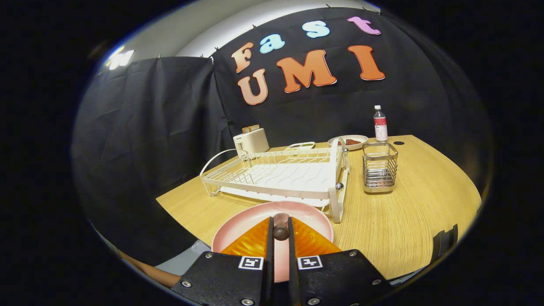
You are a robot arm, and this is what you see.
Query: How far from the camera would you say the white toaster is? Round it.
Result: From the lens, the white toaster is about 0.76 m away.
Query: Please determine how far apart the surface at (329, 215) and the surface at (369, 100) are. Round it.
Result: A straight line from the surface at (329, 215) to the surface at (369, 100) would be 0.78 m long.
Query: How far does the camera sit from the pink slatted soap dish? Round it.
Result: I don't see a pink slatted soap dish.
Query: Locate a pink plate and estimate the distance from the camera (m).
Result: (258, 216), 0.27 m
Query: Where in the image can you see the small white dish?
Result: (300, 146)
